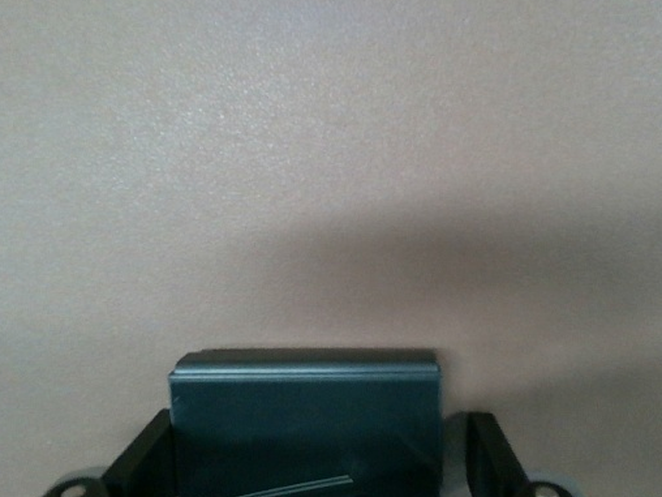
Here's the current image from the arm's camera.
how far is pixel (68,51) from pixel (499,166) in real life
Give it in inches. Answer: 4.9 inches
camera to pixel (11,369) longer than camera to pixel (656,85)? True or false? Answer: true
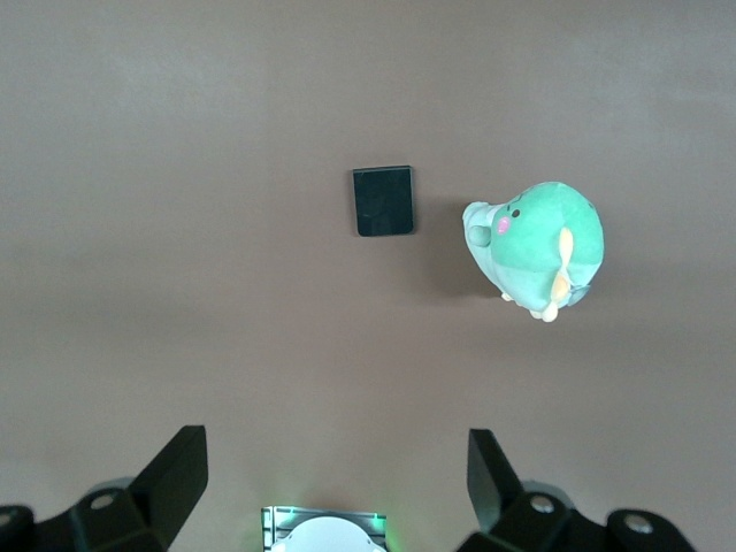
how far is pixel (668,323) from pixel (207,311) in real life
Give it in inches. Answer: 25.0 inches
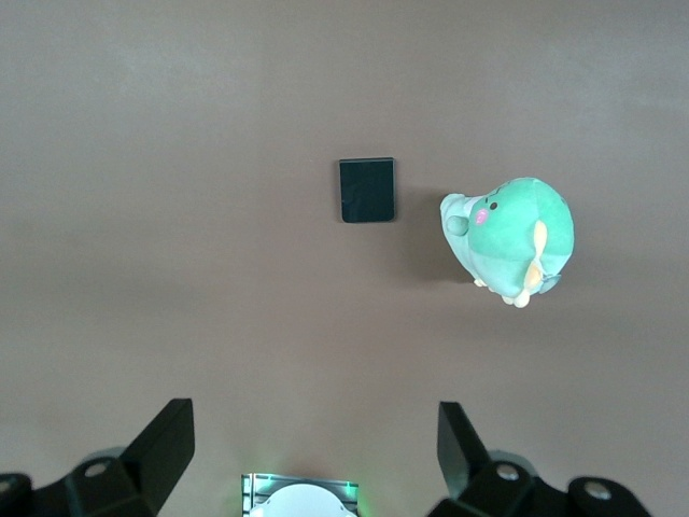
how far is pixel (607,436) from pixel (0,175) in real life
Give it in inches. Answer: 39.1 inches
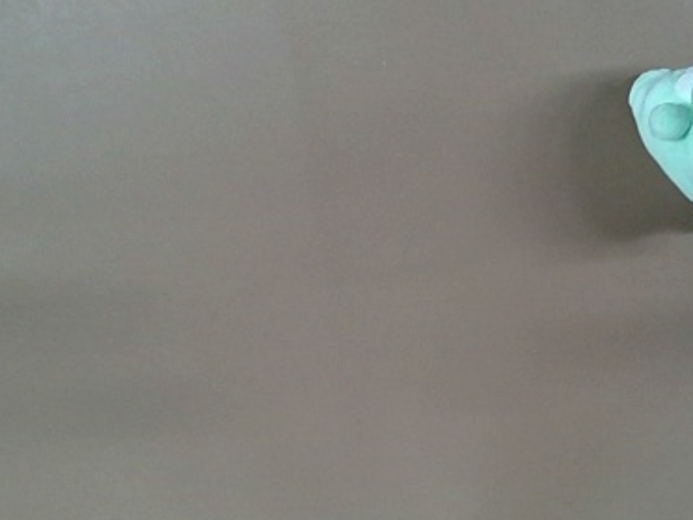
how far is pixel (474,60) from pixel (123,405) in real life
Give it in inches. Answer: 16.7 inches
